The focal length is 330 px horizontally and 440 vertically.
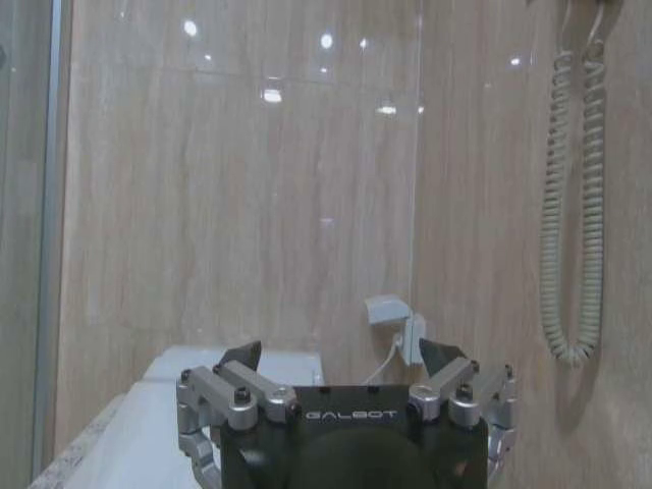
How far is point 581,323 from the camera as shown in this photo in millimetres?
307

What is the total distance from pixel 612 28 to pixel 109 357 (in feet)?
3.241

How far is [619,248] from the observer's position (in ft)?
0.938

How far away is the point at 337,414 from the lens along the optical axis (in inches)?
5.03

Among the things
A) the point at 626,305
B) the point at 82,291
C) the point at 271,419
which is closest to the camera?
the point at 271,419

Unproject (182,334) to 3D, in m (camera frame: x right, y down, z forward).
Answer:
(-0.353, 0.157, 0.796)

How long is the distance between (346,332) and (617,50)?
25.04 inches

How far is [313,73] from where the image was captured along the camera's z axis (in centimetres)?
83.4

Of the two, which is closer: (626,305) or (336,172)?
(626,305)

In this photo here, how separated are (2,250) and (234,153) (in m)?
0.592

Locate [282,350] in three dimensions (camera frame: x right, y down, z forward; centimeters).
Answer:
(-11.0, 18.3, 78.8)

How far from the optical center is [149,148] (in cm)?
79.7

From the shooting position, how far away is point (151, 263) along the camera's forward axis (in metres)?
0.795

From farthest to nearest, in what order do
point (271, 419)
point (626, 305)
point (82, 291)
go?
1. point (82, 291)
2. point (626, 305)
3. point (271, 419)

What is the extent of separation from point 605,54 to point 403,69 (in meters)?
0.583

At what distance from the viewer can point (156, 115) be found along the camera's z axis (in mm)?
800

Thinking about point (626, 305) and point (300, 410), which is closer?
point (300, 410)

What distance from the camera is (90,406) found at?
30.84 inches

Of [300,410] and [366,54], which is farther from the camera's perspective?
[366,54]

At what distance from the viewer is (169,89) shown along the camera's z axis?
80.3cm

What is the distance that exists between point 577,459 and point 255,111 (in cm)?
77.4

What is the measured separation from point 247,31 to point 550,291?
78.6 centimetres

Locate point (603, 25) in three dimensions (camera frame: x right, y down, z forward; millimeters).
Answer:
(262, -159, 313)
